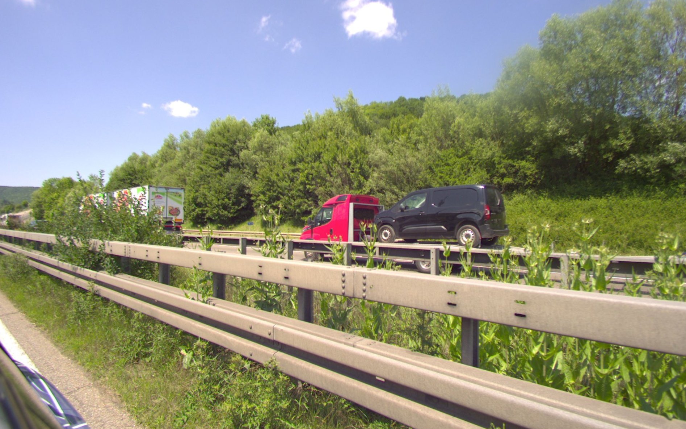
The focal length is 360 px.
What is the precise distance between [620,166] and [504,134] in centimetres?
793

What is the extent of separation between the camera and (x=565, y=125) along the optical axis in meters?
20.6

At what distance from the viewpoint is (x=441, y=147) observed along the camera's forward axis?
1148 inches

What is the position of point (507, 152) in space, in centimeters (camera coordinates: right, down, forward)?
(1114, -408, 2468)

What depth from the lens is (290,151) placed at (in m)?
38.7

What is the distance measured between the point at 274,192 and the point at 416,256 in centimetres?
3345

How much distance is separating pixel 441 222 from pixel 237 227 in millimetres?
34796

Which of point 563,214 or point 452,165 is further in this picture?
point 452,165

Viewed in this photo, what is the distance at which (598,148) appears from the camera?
21.8 meters

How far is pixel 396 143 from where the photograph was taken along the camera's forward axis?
28.6 meters

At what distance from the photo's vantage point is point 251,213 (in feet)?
146

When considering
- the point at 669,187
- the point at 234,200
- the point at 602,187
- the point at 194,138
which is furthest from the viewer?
the point at 194,138

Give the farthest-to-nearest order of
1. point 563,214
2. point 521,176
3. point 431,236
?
point 521,176 → point 431,236 → point 563,214

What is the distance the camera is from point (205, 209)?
139ft

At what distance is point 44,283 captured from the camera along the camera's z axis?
22.9 feet

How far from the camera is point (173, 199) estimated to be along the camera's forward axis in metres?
24.9

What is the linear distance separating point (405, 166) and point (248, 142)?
82.2 feet

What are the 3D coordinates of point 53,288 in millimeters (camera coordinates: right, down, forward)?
(-5630, 1398, 6909)

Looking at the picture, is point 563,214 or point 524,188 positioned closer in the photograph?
point 563,214

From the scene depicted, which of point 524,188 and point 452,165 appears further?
point 452,165

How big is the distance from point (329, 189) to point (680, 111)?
25.3 meters

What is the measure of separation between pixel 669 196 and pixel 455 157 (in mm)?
12766

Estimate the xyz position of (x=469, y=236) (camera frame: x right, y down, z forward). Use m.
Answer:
(1.06, 0.18, 3.05)
